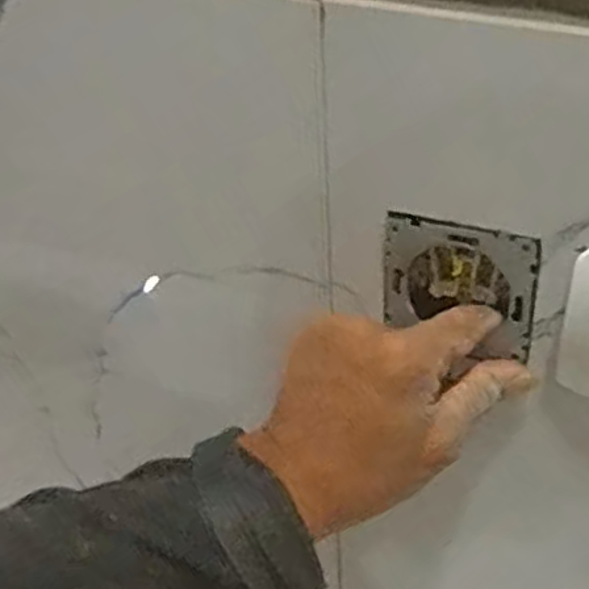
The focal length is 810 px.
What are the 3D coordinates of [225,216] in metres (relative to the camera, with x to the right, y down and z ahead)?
(-0.043, -0.050, 0.550)

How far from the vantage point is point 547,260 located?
34.8cm

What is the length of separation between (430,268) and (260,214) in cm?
18.4

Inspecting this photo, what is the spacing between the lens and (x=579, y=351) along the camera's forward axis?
35.4cm

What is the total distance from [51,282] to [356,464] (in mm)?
301

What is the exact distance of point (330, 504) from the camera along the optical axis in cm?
33.9

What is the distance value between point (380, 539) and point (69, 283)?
26.5cm

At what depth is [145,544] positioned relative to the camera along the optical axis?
340 mm

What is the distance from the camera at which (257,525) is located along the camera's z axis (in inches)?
13.35

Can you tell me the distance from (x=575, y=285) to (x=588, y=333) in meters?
0.022

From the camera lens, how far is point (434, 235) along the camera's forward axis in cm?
36.9

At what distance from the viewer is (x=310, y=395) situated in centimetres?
35.6

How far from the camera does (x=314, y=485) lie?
1.115 ft

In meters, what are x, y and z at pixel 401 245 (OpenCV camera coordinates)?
(0.050, -0.022, 0.377)

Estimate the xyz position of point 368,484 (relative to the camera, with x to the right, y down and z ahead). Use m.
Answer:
(0.032, 0.081, 0.338)

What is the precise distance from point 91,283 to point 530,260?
31.9cm

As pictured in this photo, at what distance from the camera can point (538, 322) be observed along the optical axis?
36.5cm
